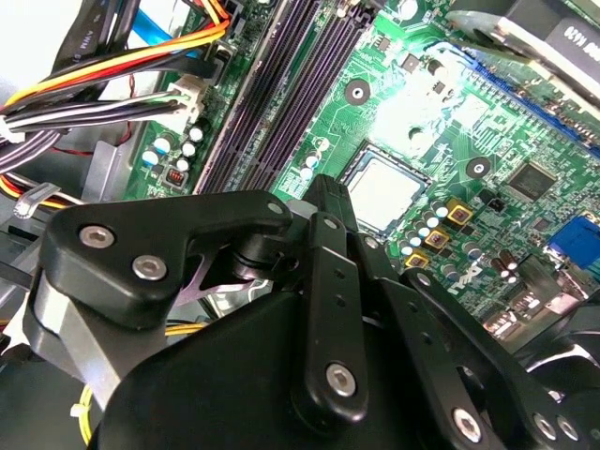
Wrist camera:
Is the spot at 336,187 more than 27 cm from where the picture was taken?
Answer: No.
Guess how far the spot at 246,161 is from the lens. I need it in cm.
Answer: It's 18.9 cm away.
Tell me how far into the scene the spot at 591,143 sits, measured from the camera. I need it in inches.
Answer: Maybe 6.1 in.
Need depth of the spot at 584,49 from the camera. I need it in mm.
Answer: Close to 96 mm.
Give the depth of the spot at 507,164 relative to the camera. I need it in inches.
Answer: Roughly 7.4 in.
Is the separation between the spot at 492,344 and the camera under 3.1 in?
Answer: No.
